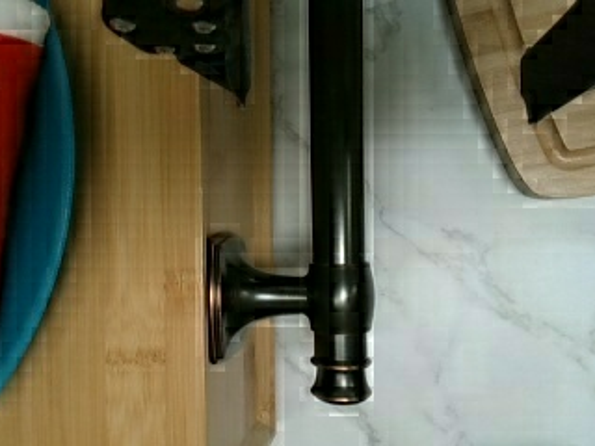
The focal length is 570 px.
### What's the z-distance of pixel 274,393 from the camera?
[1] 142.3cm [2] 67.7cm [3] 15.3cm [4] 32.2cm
[4] 32.2cm

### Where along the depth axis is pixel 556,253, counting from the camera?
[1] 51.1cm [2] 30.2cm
[2] 30.2cm

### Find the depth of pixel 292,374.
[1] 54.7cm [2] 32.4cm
[2] 32.4cm

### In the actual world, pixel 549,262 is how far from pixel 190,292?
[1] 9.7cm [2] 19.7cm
[2] 19.7cm

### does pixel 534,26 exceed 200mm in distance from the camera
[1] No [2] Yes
[2] Yes

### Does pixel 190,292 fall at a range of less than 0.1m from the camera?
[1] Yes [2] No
[2] No

